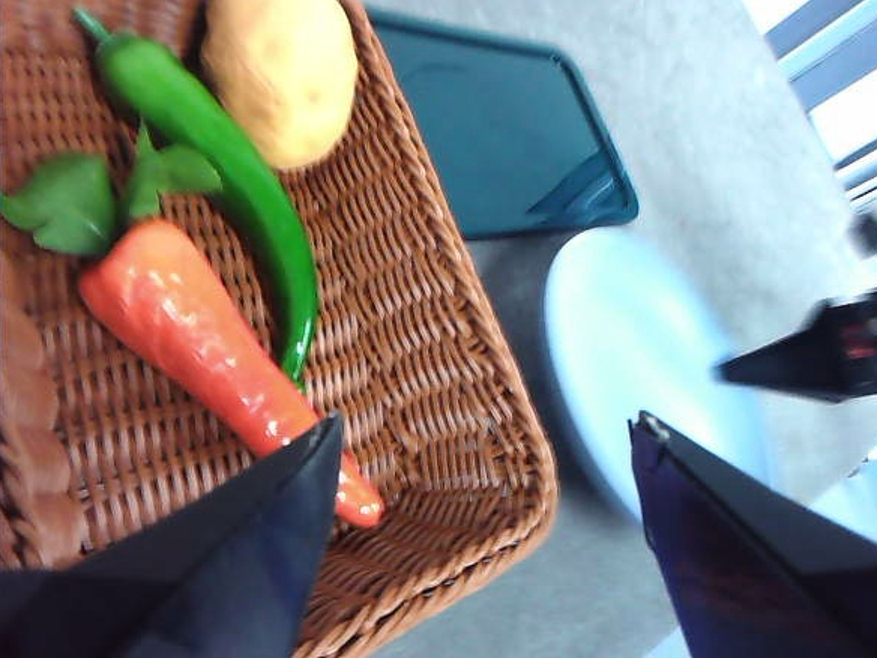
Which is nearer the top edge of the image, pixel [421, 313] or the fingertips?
pixel [421, 313]
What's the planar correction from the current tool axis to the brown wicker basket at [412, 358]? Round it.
0.04 m to the left, 0.06 m down
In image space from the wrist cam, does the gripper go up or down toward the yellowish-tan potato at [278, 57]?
up
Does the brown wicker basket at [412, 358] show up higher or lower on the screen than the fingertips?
higher
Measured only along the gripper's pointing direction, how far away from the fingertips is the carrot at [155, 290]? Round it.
about 0.12 m
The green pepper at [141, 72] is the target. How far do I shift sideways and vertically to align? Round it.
0.14 m to the left, 0.06 m up
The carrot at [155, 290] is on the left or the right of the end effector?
left
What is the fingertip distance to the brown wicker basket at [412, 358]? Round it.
about 0.19 m
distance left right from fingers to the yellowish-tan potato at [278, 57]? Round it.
0.09 m to the left
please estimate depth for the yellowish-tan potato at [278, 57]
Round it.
about 0.28 m
